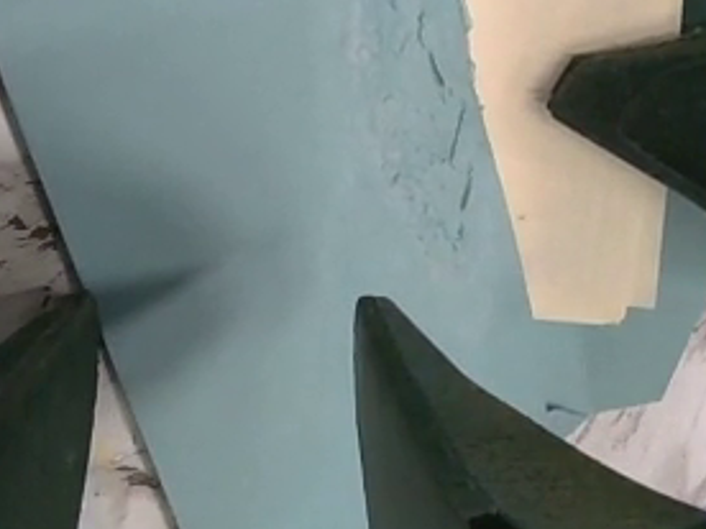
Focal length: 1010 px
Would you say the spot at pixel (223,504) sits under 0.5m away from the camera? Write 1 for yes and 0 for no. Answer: 1
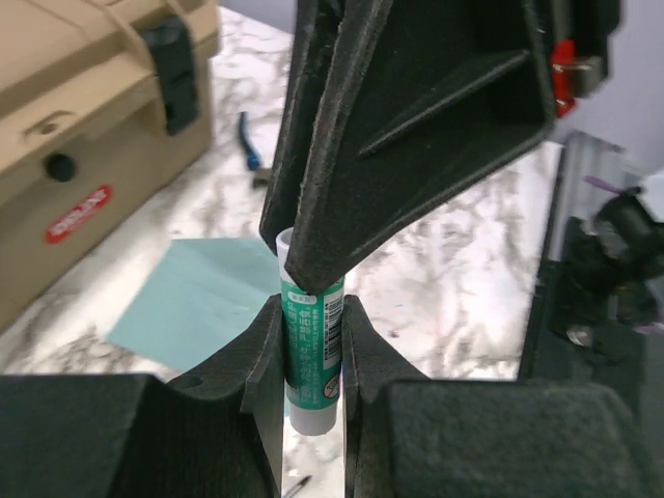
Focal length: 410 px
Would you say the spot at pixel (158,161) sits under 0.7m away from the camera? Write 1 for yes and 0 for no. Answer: 1
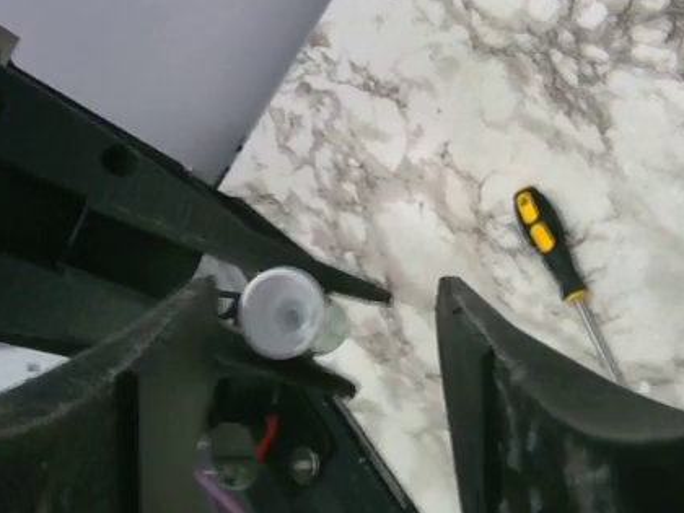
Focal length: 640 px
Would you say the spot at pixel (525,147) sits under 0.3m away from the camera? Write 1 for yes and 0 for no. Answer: 0
